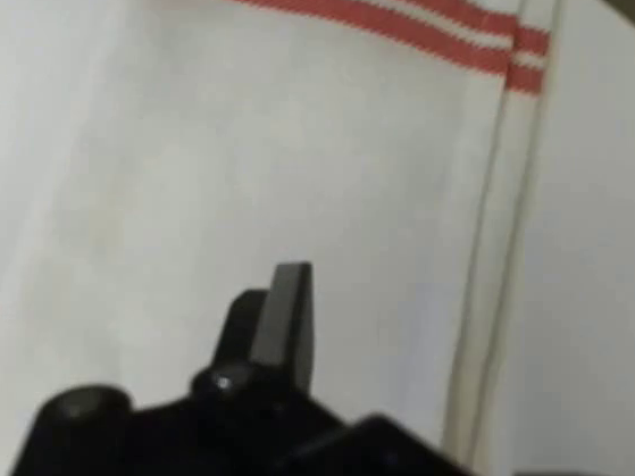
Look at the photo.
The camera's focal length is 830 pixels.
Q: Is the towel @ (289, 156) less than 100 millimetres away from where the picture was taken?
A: Nope
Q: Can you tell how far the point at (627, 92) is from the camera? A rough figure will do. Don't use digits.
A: Two hundred seventy-three millimetres
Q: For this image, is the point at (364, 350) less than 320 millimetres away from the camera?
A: Yep
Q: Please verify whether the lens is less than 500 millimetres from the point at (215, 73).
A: Yep
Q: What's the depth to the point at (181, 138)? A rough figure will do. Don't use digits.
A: Two hundred sixty-three millimetres
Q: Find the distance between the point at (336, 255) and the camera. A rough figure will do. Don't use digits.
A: Two hundred fifty-seven millimetres
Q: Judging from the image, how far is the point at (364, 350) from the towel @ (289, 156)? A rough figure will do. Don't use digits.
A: Sixty-five millimetres
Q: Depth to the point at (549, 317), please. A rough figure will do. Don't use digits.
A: Two hundred fifty-five millimetres
